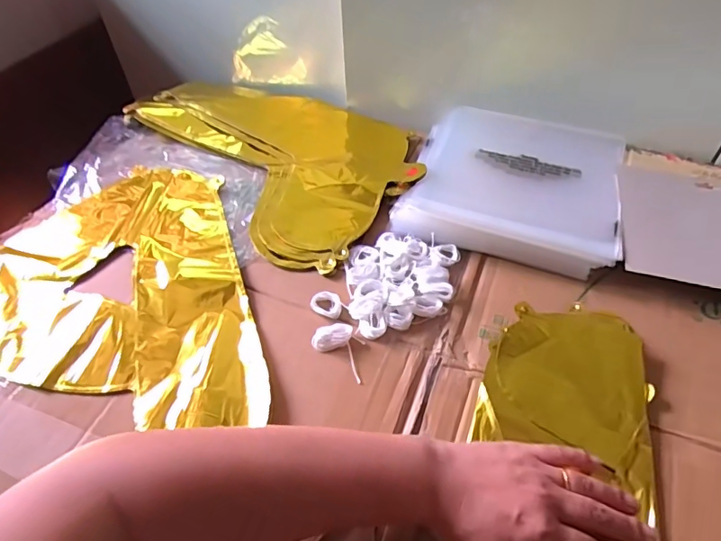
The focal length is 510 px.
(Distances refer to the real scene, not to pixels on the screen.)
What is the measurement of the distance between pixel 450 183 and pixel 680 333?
26.9 centimetres

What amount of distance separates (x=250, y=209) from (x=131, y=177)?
6.80 inches

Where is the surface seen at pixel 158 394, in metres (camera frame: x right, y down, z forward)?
(-0.170, 0.105, 0.428)

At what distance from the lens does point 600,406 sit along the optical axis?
40.5 centimetres

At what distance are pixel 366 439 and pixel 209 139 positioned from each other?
1.605 ft

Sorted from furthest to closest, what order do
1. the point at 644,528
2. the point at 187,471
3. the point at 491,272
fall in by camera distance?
1. the point at 491,272
2. the point at 644,528
3. the point at 187,471

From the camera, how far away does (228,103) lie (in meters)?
0.734

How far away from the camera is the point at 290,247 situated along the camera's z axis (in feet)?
1.759

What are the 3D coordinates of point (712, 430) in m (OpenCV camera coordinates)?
(0.280, 0.127, 0.401)

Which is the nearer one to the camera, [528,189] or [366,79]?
[528,189]

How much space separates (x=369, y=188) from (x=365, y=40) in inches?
8.41

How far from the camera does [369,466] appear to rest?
0.317 m

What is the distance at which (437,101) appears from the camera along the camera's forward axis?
0.700 m

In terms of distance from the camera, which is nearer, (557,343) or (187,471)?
(187,471)

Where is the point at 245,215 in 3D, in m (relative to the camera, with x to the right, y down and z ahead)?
(-0.130, -0.062, 0.572)

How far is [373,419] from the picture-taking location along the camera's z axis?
412mm

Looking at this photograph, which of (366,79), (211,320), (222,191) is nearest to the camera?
(211,320)

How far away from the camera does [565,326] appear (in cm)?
44.9

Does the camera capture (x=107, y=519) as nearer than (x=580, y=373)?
Yes

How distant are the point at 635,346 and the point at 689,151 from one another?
32.2 centimetres

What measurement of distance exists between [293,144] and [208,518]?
1.690 feet

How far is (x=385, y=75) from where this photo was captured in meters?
0.678

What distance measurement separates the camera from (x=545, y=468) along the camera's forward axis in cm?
34.9
